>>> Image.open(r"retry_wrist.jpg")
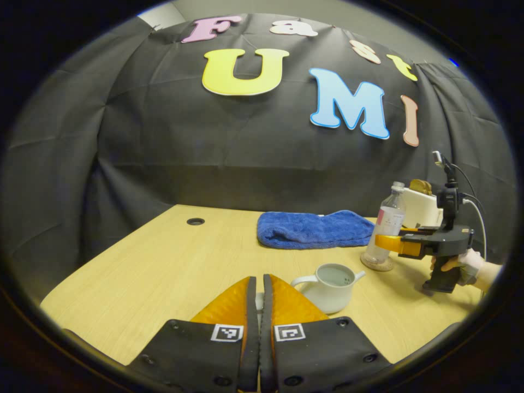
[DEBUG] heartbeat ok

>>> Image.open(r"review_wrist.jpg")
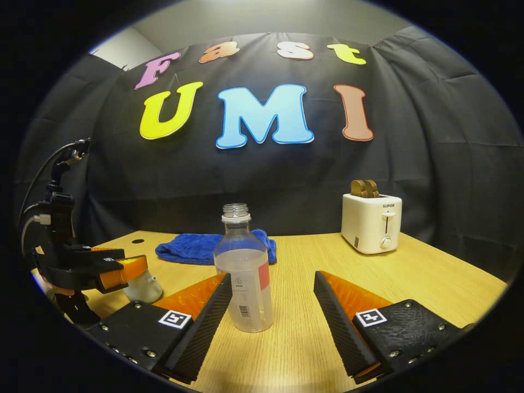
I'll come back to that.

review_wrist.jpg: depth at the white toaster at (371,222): 36.2 cm.
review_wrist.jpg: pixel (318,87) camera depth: 58.0 cm.
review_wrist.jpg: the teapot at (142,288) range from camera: 20.9 cm.
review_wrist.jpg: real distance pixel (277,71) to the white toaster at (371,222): 77.8 cm.
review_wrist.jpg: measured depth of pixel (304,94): 59.3 cm.
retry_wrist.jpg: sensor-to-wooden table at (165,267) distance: 27.0 cm.
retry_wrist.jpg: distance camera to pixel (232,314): 7.9 cm.
